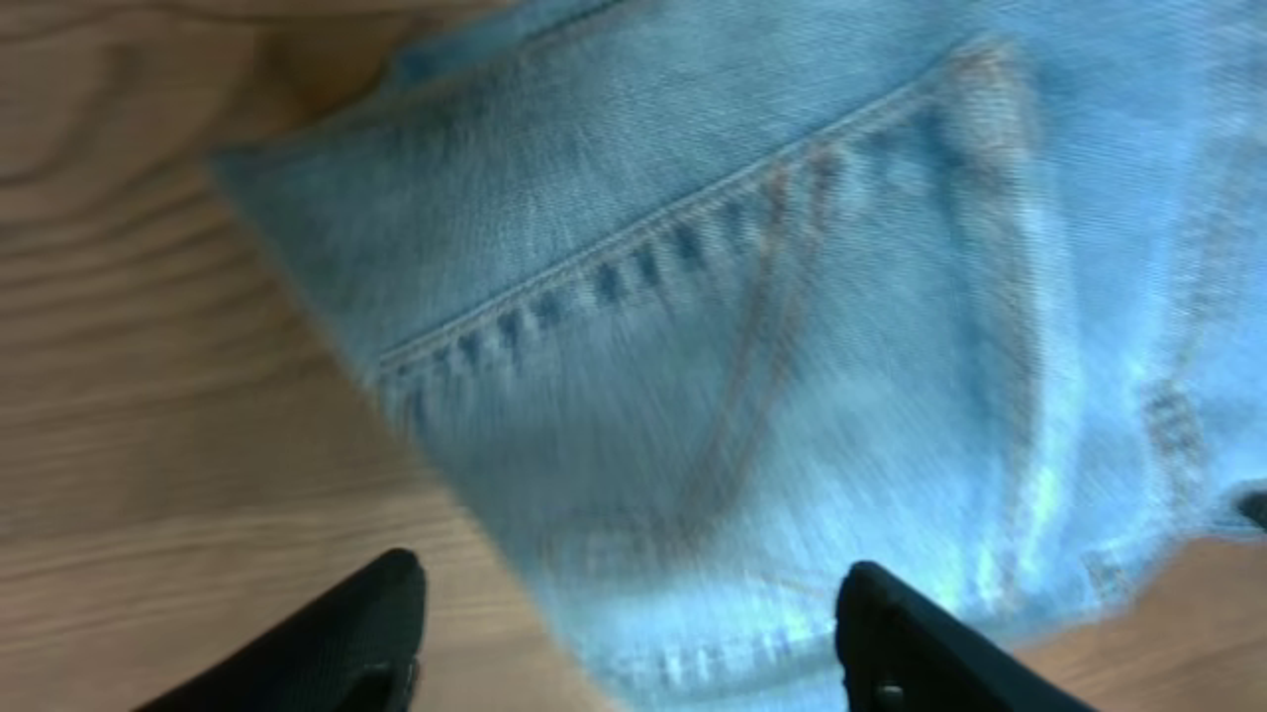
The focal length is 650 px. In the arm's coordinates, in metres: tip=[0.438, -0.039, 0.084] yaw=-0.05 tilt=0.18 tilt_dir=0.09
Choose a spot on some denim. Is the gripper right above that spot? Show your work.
Denim: at (780, 275)
Where the gripper would land: (571, 340)
Offset right in the image ≈ 0.059 m
Offset up in the image ≈ 0.016 m
Image right, in the arm's axes = (cos(yaw), sin(yaw)) = (cos(-0.05), sin(-0.05)) = (0.999, -0.050)
Image up, in the arm's axes = (-sin(yaw), cos(yaw)) = (0.050, 0.999)
Move = offset right × image right + offset up × image up = 0.059 × (0.999, -0.050) + 0.016 × (0.050, 0.999) = (0.060, 0.013) m
Goal = tip + move = (0.438, -0.039) + (0.060, 0.013) = (0.498, -0.026) m
Distance to move = √(0.060² + 0.013²) = 0.061 m
Lined up (within 0.02 m)? 0.061 ≥ 0.02, so no
